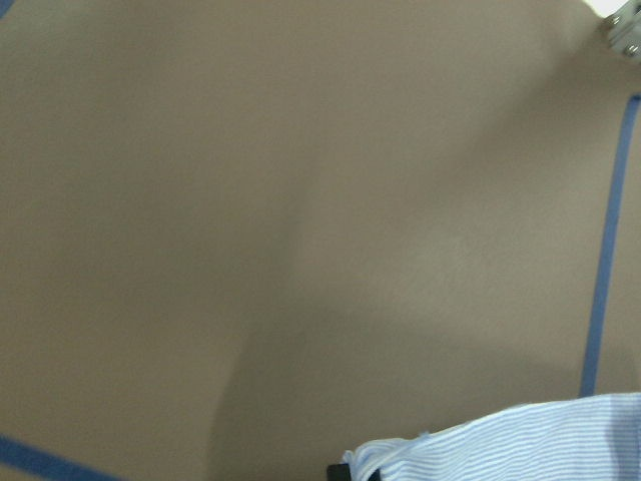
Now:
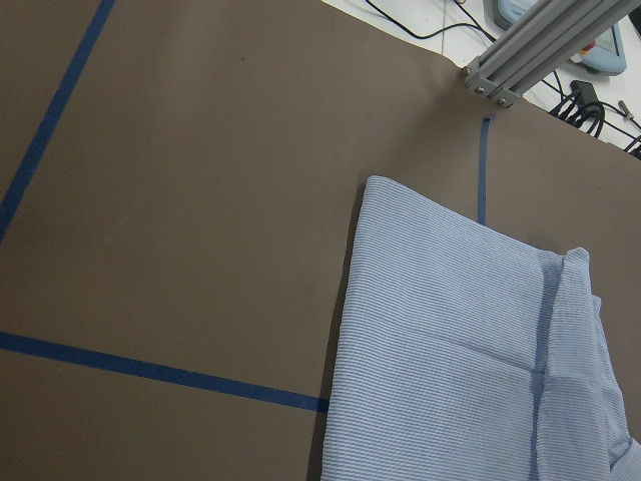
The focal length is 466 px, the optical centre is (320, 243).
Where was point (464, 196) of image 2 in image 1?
[583, 214]
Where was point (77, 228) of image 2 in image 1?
out of view
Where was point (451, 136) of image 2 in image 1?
[573, 119]
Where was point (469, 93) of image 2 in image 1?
[612, 56]
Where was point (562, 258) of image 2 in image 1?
out of view
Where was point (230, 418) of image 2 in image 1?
out of view
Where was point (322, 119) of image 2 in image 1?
[364, 77]
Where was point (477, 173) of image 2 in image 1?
[610, 180]
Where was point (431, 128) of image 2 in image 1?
[541, 104]
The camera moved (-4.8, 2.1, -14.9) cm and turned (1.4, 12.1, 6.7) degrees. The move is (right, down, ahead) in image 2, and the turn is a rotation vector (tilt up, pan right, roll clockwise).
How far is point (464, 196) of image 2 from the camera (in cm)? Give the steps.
In image 1: (583, 214)
Lens distortion: small
Without the rotation = (583, 214) rotated by (-1.4, -12.1, -6.7) degrees = (461, 205)
Disparity in y = 205 - 196 = 9 px, too small to triangulate
Depth by eye ≈ 48.6 cm
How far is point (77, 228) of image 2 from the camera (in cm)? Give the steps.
In image 1: out of view, so can't triangulate
Depth by eye ≈ 32.5 cm
